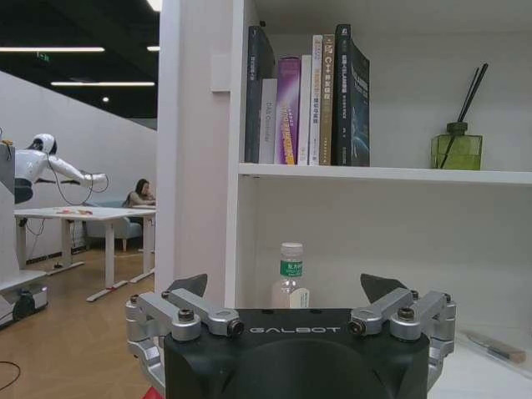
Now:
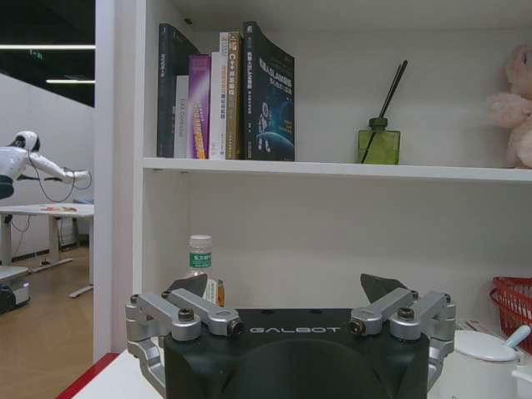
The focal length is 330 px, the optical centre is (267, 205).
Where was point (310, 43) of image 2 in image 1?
[385, 47]
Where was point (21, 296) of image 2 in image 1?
[40, 301]
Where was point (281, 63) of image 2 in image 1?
[361, 67]
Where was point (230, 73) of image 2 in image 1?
[326, 76]
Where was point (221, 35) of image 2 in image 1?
[315, 38]
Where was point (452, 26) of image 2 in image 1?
out of view
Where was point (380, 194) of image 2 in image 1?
[456, 200]
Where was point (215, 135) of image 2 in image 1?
[305, 140]
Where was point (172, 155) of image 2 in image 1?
[257, 161]
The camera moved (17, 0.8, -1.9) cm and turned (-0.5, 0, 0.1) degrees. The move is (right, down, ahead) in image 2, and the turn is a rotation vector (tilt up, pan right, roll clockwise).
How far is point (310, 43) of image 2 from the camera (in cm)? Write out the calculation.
Same point in image 1: (385, 47)
Lens distortion: small
With the camera's turn undone = (385, 47) rotated by (0.5, 0, -0.1) degrees = (385, 43)
Disparity in x = 385 - 310 = 75 px
Pixels from centre = 385 - 267 = 118 px
Depth = (focal length × move right - pixels from centre × move ahead) / disparity = (330 × 17 - 118 × (-1.9)) / 75 = (5610 - (-224.2)) / 75 = 5834.2 / 75 = 77.8 cm
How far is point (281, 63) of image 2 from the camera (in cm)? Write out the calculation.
Same point in image 1: (361, 67)
Lens distortion: small
With the camera's turn undone = (361, 67) rotated by (0.5, 0, -0.1) degrees = (361, 63)
Disparity in x = 361 - 281 = 80 px
Pixels from centre = 361 - 267 = 94 px
Depth = (focal length × move right - pixels from centre × move ahead) / disparity = (330 × 17 - 94 × (-1.9)) / 80 = (5610 - (-178.6)) / 80 = 5788.6 / 80 = 72.4 cm
